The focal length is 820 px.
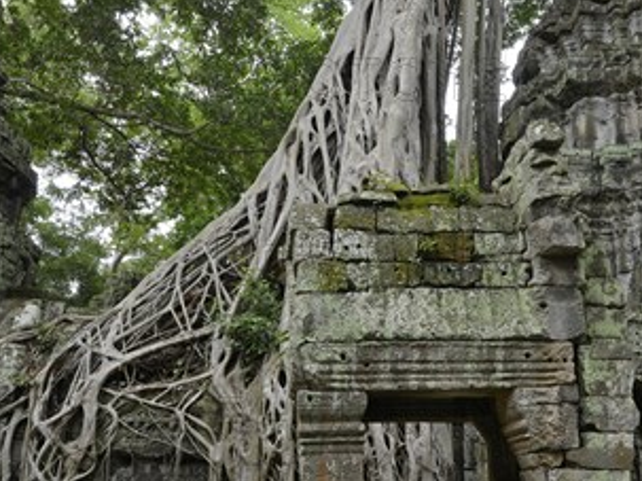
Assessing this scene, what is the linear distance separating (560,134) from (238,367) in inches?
174

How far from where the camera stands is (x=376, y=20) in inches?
367

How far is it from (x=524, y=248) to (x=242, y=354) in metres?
4.19

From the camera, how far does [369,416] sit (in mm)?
5193

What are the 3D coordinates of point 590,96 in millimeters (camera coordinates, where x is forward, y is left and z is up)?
(9619, -3209, 1723)

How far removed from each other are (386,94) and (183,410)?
3770 millimetres

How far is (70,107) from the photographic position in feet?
46.9

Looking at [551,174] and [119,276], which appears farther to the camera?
[119,276]

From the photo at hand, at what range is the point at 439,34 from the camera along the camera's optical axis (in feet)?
30.5

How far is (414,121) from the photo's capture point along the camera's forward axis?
8.18 meters

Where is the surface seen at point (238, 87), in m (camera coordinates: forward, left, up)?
(13.51, 1.27, 2.40)

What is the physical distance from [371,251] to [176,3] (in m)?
9.49

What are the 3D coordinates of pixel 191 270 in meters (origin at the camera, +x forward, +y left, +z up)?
(9.28, 1.40, -0.34)

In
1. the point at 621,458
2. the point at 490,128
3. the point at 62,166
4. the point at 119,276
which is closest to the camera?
the point at 621,458

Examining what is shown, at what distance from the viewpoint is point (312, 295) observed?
4339 millimetres

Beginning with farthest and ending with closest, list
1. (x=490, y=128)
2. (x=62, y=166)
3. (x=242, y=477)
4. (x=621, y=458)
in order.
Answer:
(x=62, y=166), (x=490, y=128), (x=242, y=477), (x=621, y=458)

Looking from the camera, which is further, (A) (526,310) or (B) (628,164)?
(B) (628,164)

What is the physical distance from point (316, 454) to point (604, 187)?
6.12 metres

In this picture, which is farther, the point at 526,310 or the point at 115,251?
the point at 115,251

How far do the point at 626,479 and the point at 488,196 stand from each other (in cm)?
179

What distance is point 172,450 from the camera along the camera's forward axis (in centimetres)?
844

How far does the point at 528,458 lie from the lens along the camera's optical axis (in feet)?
13.7

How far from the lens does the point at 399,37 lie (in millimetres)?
8855
